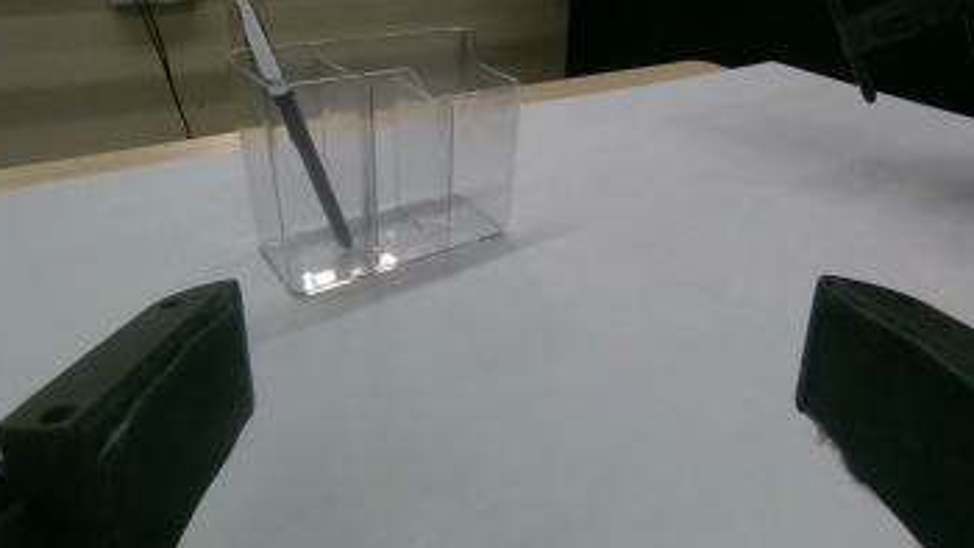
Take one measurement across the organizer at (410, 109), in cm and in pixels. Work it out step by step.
True size ≈ 13.1 cm
Opposite edges: (248, 176), (515, 138)
Size in the image = sqrt((515 - 248)^2 + (176 - 138)^2) = 270 px
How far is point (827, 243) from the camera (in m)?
0.35
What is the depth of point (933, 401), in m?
0.07
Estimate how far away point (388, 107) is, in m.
0.26
